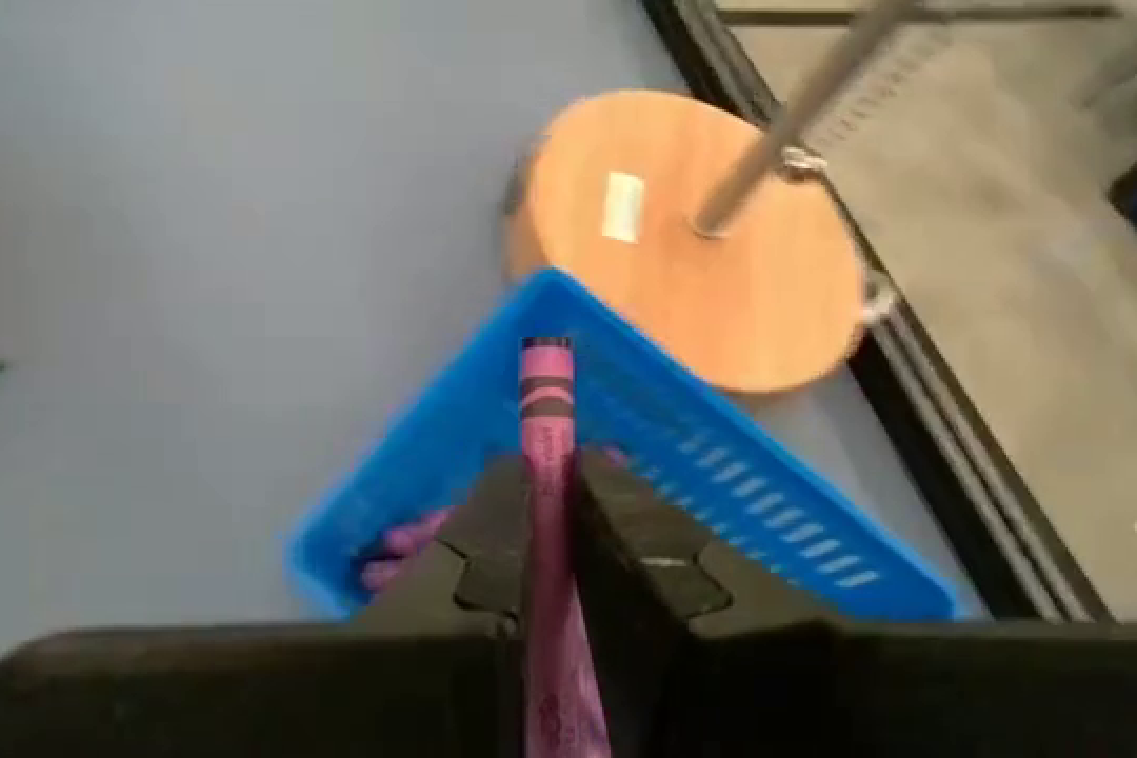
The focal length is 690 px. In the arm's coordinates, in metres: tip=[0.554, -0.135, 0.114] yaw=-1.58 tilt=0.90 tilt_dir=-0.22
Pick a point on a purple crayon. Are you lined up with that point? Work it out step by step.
Purple crayon: pixel (546, 430)
Spot straight below the gripper: (424, 617)
Gap right in the image ≈ -0.005 m (as if seen from straight overhead; perspective puts the point's pixel right of the landing spot)
Gap up in the image ≈ 0.005 m
Image right, in the arm's axes = (cos(yaw), sin(yaw)) = (cos(-1.58), sin(-1.58)) = (-0.009, -1.000)
Image up, in the arm's axes = (-sin(yaw), cos(yaw)) = (1.000, -0.009)
Move = gap right · image right + gap up · image up = -0.005 · (-0.009, -1.000) + 0.005 · (1.000, -0.009) = (0.005, 0.005) m
Goal = tip + move = (0.554, -0.135) + (0.005, 0.005) = (0.559, -0.130) m
Length of the move = √(0.005² + 0.005²) = 0.007 m
Lined up (within 0.02 m)? 0.007 < 0.02, so yes
